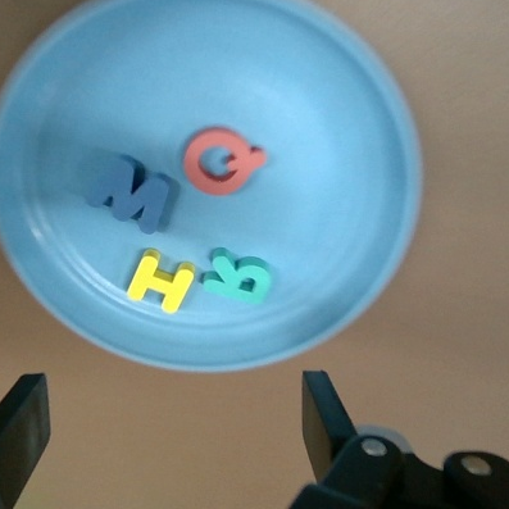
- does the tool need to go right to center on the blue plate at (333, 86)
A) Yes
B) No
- A
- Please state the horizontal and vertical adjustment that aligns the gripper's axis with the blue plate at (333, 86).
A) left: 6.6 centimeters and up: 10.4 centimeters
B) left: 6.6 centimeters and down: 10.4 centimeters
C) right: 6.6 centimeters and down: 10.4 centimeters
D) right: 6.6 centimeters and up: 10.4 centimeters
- D
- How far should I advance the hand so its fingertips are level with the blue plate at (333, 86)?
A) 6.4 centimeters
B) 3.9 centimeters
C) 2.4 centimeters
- A
